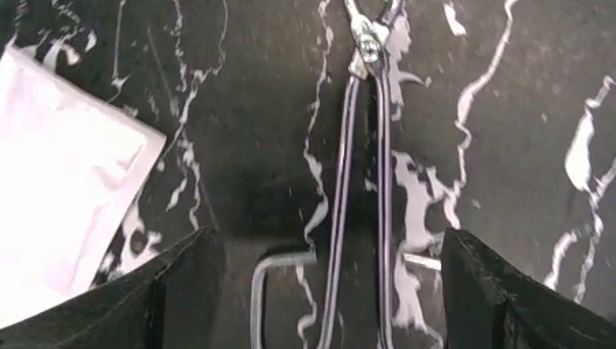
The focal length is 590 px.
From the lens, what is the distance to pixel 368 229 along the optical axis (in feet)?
0.69

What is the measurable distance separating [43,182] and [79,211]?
1.5 centimetres

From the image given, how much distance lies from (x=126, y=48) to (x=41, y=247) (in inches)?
3.01

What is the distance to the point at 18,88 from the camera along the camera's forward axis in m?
0.20

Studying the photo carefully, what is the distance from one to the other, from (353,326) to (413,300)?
0.02 meters

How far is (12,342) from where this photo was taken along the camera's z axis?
81 mm

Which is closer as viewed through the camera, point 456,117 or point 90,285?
point 456,117

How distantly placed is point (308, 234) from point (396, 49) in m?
0.07

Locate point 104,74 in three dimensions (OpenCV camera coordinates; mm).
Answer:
(-69, -34, 208)

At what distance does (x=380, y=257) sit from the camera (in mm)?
210

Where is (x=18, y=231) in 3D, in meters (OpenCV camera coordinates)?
(-0.101, 0.020, 0.216)

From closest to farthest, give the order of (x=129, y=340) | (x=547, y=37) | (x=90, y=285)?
(x=129, y=340), (x=547, y=37), (x=90, y=285)

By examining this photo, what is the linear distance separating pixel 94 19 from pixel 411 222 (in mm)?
128

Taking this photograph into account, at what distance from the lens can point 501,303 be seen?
9.1 centimetres

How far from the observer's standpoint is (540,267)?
20.6 cm

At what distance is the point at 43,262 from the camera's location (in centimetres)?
21.9

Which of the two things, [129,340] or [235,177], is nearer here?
[129,340]

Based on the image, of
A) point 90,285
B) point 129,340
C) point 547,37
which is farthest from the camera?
point 90,285

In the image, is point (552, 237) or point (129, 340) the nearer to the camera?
point (129, 340)

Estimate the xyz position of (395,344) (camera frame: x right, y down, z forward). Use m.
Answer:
(0.032, 0.062, 0.216)

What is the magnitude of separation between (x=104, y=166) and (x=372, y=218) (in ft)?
0.31

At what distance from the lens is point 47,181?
21.0 centimetres

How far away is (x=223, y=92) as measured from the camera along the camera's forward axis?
8.10 inches
